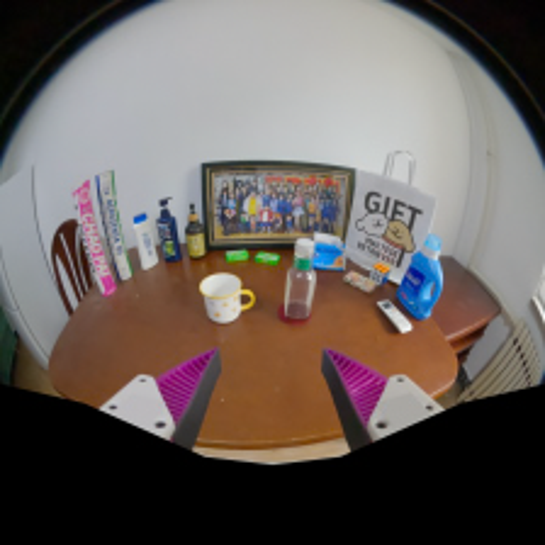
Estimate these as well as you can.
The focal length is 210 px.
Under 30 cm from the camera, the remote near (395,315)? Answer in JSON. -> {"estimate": false}
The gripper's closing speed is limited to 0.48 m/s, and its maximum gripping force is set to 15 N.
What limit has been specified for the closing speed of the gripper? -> The closing speed of the gripper is limited to 0.48 m/s.
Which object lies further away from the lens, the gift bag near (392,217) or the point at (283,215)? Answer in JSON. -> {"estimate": "point at (283,215)"}
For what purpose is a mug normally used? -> A mug is normally used for drinking beverages.
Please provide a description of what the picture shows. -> The picture shows a wide-angle view of a brown table against a pale wall, holding a mug, several bottles, boxes, a paper bag and a framed picture, with two gripper jaws in the foreground.
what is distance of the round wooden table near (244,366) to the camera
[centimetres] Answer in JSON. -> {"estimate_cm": 40.4}
